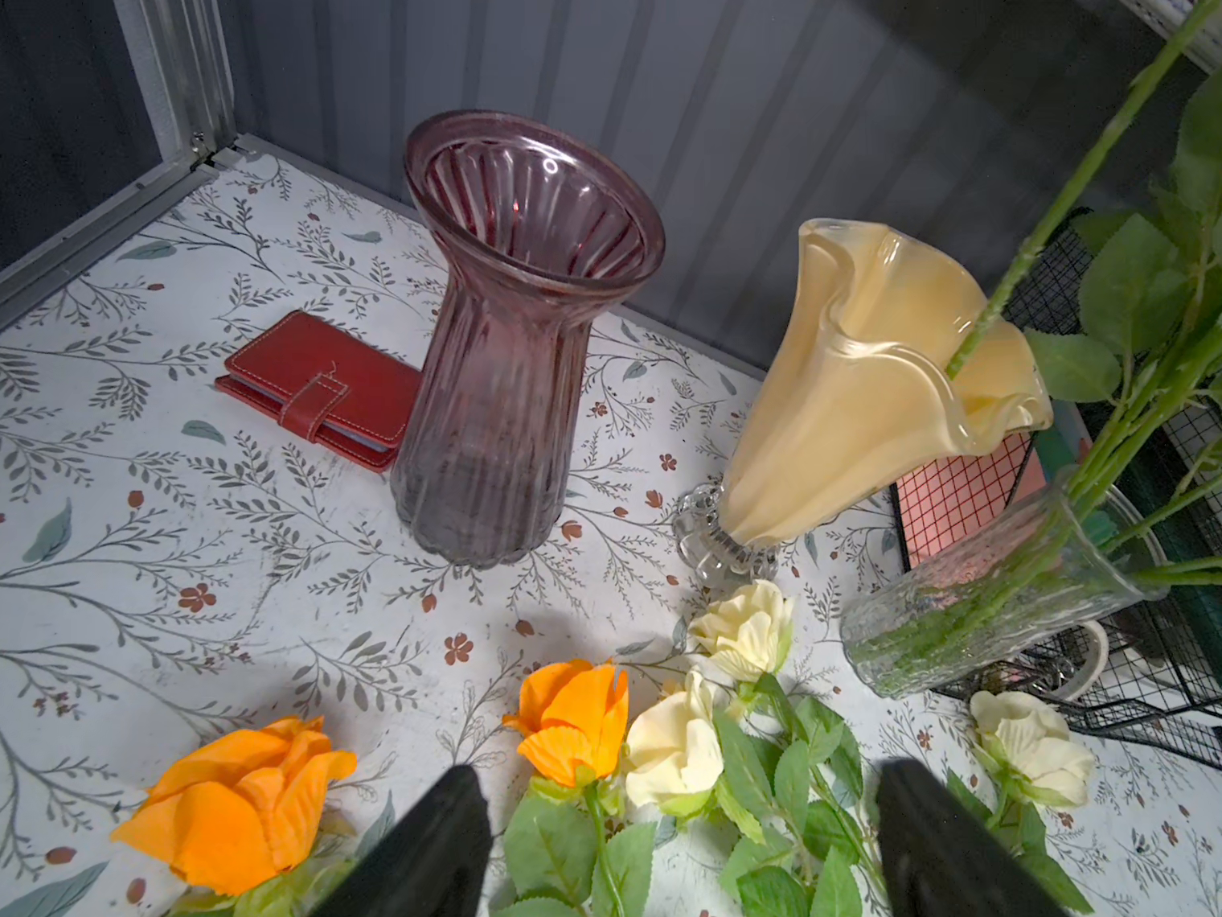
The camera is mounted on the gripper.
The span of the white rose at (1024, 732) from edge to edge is 5.6 cm.
